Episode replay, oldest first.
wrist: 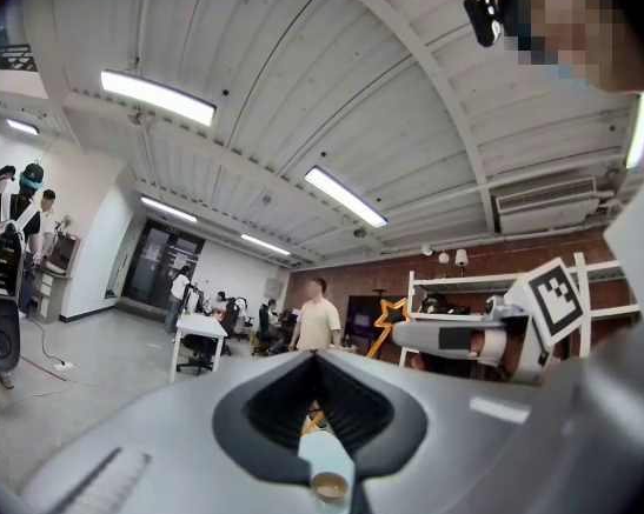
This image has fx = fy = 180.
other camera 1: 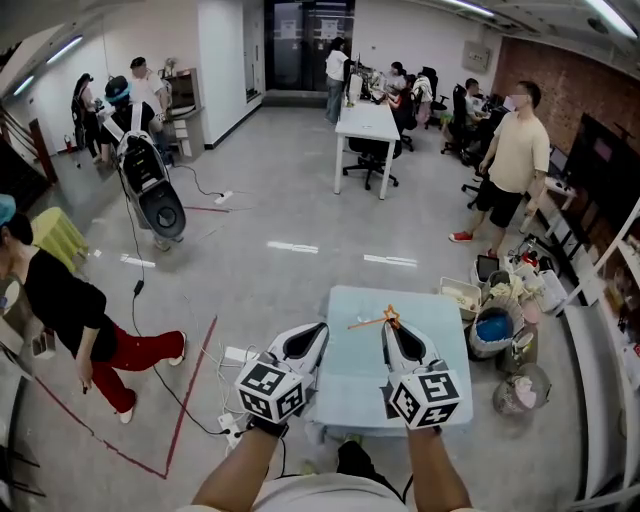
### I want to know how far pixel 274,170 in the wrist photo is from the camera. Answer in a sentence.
I'd say 2.20m.

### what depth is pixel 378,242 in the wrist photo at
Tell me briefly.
Roughly 3.51m.

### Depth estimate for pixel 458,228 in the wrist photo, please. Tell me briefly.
2.58m or so.

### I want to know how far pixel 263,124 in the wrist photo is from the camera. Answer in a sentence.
It's 1.55m away.

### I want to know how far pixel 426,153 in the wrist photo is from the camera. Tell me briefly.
1.57m.

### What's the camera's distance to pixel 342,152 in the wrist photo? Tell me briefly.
1.81m or so.

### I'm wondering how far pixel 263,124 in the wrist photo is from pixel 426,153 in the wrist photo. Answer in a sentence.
They're about 1.70m apart.

